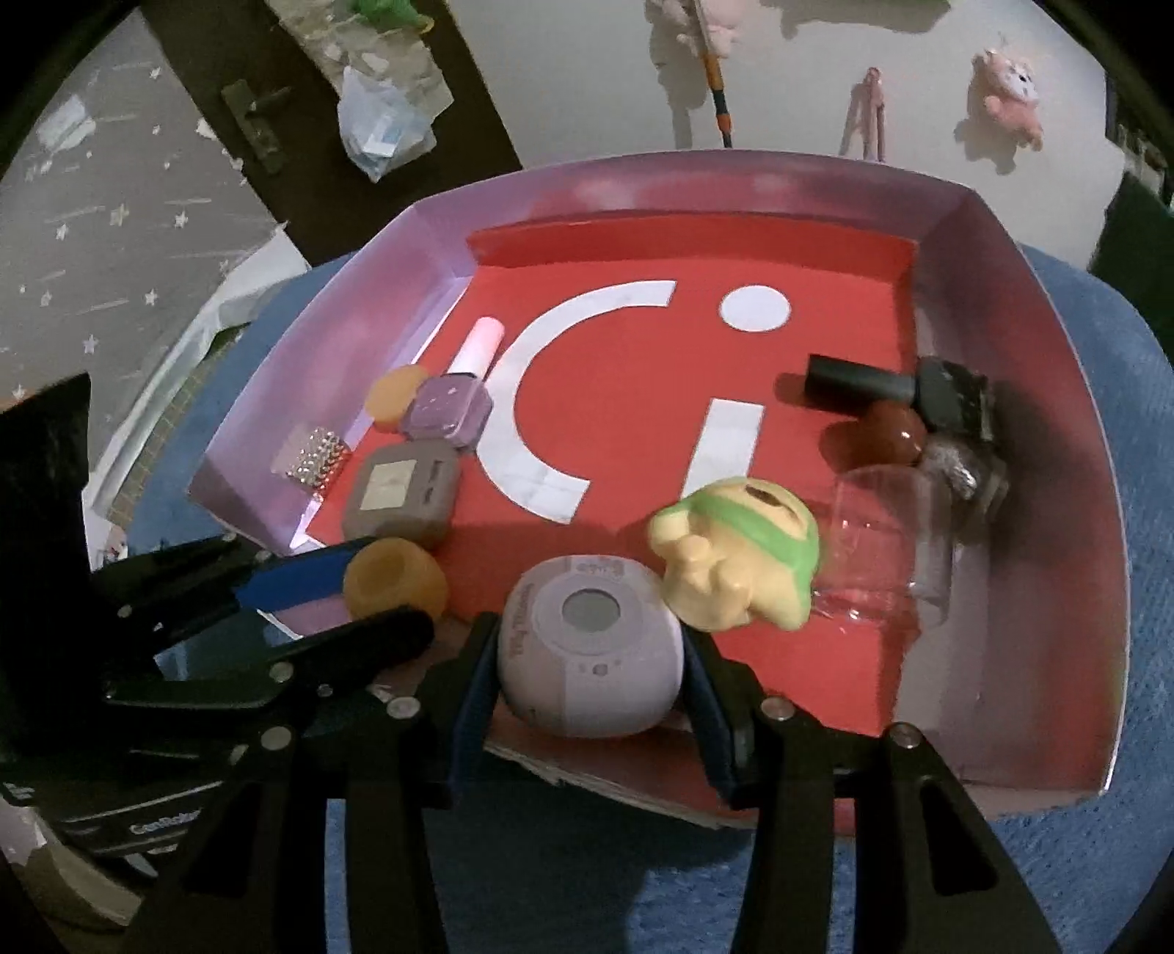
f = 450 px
### Sweeping the lilac rounded gadget closer to the dark bottle at (x=946, y=396): fingers go on which side of the lilac rounded gadget, left or right, in the camera view?
left

### To find the dark bottle at (x=946, y=396) in the image after spotting the lilac rounded gadget, should I look right or left?
right

